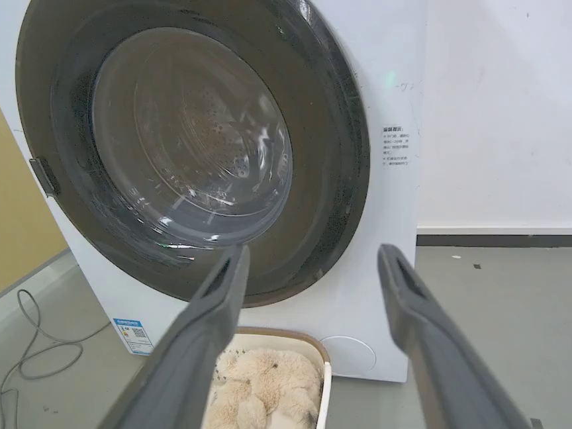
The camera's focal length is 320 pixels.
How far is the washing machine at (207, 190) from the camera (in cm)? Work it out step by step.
Real span: about 53.3 cm
Edges: (40, 190), (416, 190)
Span in the image = 416 - 40 = 376 px
Distance = focal length * real span / span in the image = 320 * 53.3 / 376 = 45.4 cm
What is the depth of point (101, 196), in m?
0.504
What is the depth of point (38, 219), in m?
1.040
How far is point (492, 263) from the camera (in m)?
0.924
